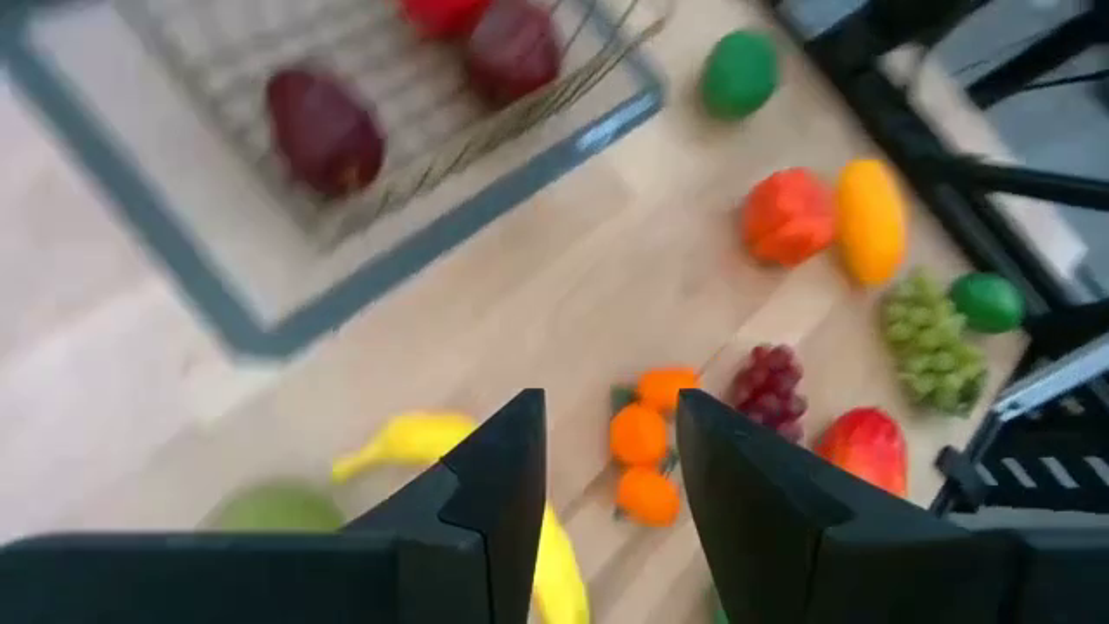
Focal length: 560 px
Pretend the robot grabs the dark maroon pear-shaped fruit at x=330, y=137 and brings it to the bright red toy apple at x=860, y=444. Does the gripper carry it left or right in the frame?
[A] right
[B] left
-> A
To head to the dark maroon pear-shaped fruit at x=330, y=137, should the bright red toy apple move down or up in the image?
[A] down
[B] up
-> B
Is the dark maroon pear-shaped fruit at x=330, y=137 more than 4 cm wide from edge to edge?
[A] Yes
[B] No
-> A
